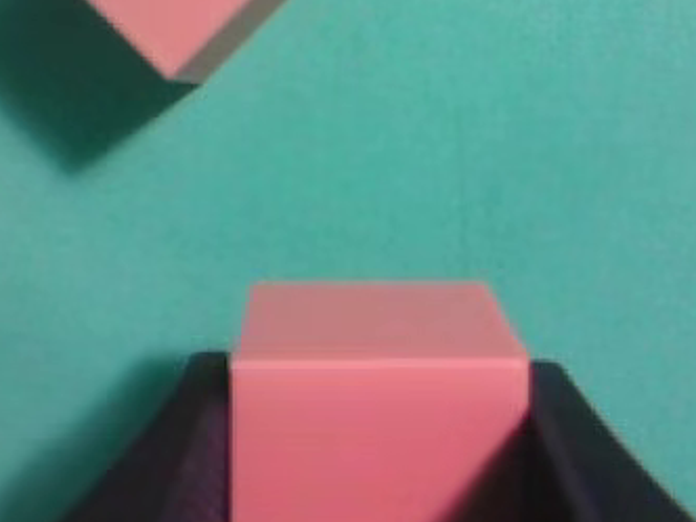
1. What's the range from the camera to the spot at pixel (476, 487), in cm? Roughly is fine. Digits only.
11
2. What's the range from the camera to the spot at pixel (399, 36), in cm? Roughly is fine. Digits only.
16
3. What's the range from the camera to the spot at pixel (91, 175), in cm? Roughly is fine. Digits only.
16
